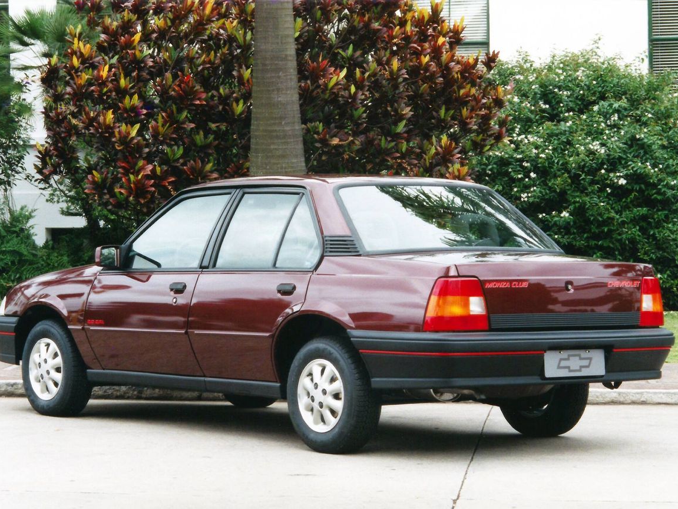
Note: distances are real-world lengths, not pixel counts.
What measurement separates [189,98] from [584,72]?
29.3 feet

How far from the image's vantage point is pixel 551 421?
25.2 feet

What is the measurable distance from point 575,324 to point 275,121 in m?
5.32

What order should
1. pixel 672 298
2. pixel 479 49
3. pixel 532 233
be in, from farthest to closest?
pixel 479 49
pixel 672 298
pixel 532 233

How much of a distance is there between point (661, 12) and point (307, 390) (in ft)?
55.5

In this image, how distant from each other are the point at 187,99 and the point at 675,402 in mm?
5432

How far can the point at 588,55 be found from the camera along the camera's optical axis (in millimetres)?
19457

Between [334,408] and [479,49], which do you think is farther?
[479,49]

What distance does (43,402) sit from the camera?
8.69m

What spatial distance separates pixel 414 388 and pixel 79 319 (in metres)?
3.07

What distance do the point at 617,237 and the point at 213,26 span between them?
25.9ft

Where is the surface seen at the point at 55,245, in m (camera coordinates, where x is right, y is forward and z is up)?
(-5.04, 21.12, 0.17)

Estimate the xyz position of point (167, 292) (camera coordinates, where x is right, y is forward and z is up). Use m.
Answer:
(-1.13, 7.80, -0.25)

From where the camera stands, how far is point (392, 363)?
6.36m

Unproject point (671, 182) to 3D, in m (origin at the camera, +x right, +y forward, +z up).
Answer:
(4.85, 17.32, 1.05)

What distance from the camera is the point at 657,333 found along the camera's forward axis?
6.92 meters

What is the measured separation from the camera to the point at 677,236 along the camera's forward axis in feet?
57.5

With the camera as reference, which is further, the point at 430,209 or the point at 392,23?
the point at 392,23

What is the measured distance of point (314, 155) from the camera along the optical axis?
12.5 meters

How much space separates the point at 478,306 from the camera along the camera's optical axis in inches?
247

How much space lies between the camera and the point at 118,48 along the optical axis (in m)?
12.1

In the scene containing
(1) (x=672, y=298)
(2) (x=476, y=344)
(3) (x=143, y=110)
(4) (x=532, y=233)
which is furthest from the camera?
(1) (x=672, y=298)

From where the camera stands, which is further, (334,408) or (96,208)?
(96,208)
